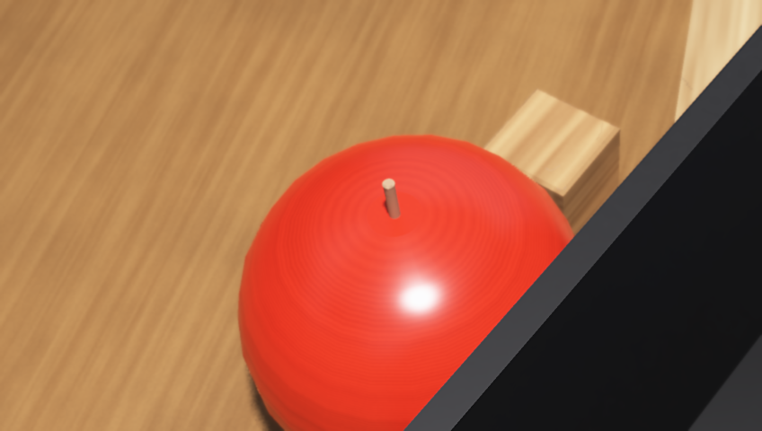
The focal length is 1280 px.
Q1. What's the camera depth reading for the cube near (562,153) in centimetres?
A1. 32.5

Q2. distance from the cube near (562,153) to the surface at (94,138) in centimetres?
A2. 14.5

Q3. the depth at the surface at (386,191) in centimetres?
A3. 25.3

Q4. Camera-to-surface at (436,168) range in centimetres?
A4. 26.9

